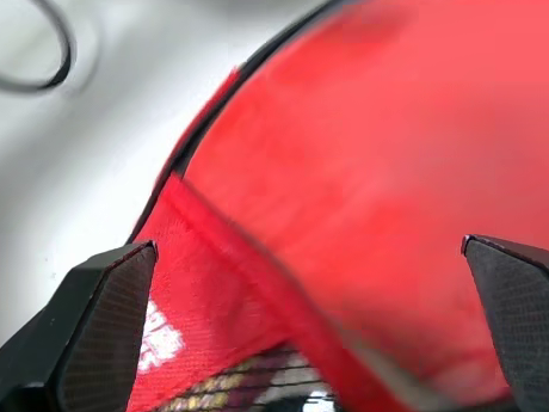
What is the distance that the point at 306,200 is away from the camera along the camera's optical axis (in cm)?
17.3

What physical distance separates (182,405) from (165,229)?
2.70 inches

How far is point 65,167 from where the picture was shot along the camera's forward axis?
0.830 ft

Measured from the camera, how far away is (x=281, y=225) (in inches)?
6.73

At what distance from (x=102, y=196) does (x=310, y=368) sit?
0.142m

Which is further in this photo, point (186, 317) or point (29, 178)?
point (29, 178)

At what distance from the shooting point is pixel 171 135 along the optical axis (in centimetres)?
23.0

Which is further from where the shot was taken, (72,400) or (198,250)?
(198,250)

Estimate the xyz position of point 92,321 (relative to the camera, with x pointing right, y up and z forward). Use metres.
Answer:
(-0.027, -0.017, 0.067)

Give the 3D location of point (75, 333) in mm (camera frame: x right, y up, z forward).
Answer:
(-28, -18, 64)

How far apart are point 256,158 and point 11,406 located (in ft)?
0.486

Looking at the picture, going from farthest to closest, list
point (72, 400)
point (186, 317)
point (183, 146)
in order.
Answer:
point (183, 146) > point (186, 317) > point (72, 400)

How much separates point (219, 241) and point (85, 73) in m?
0.186

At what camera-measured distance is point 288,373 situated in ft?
0.453

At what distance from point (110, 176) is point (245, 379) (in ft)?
0.443

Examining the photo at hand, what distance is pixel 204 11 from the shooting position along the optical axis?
0.929ft

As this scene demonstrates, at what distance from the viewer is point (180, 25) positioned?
285 millimetres

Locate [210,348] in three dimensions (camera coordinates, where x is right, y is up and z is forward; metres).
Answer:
(-0.021, -0.046, 0.151)

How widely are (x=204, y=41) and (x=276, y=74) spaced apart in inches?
2.79

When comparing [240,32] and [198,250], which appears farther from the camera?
[240,32]

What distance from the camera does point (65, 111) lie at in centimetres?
28.2

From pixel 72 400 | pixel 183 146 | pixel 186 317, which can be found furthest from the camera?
pixel 183 146

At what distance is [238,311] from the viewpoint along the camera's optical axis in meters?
0.153
